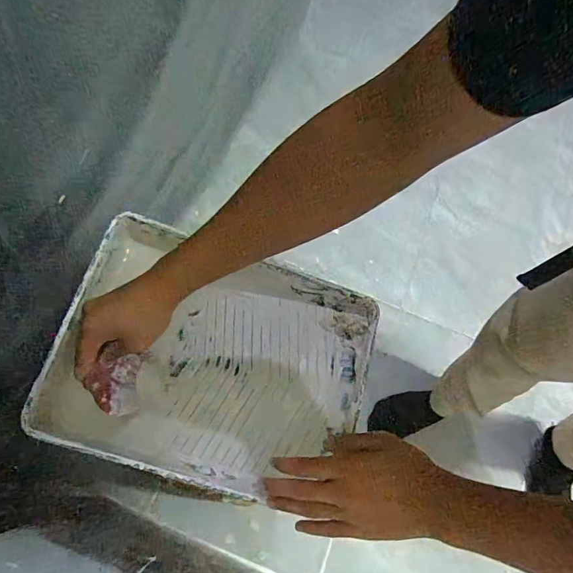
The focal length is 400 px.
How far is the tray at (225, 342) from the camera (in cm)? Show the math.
Edges: (62, 319), (357, 421)
True size ≈ 36.8 cm
Apparent size = √((357 − 62)² + (421 − 319)²) = 312 px
Distance from the camera = focal length × true size ÷ apparent size = 400 × 36.8 ÷ 312 = 47.2 cm
